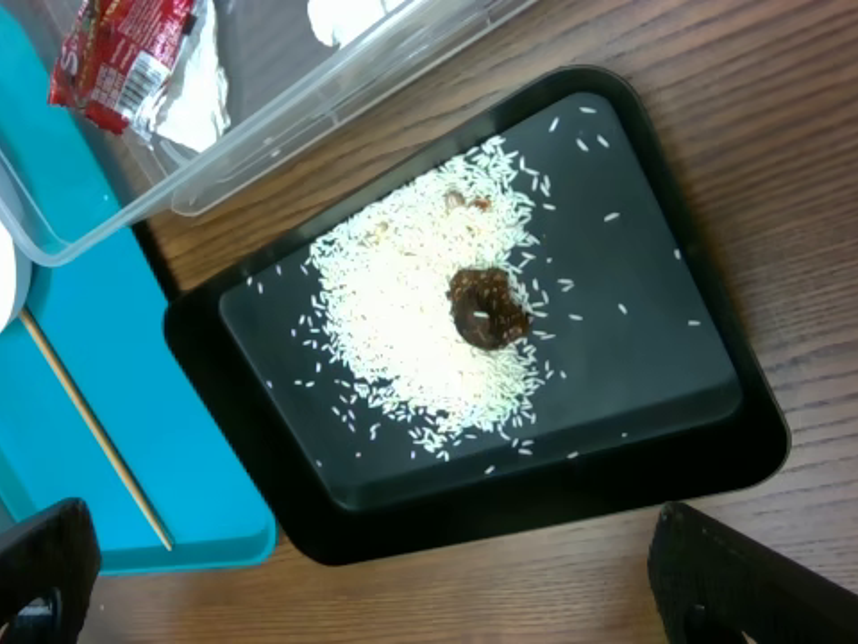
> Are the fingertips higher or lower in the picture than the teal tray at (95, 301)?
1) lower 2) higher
1)
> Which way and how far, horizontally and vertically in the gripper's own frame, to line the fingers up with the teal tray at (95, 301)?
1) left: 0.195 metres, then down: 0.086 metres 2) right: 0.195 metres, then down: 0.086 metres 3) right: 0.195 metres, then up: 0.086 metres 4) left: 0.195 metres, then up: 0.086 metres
1)
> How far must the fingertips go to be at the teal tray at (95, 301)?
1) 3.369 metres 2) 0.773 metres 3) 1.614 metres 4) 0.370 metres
4)
